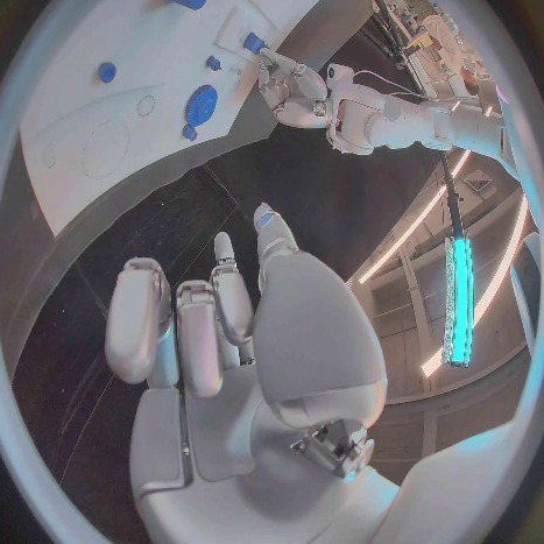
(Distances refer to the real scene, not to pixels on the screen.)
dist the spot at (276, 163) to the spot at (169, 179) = 80.0 centimetres
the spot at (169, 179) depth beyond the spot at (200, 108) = 10.1 centimetres
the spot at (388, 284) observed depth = 261.4 centimetres
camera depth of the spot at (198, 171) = 87.2 centimetres
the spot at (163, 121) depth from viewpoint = 15.0 centimetres
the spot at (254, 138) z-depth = 54.9 centimetres
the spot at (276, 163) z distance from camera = 92.2 centimetres
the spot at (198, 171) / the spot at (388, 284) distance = 334.6 centimetres
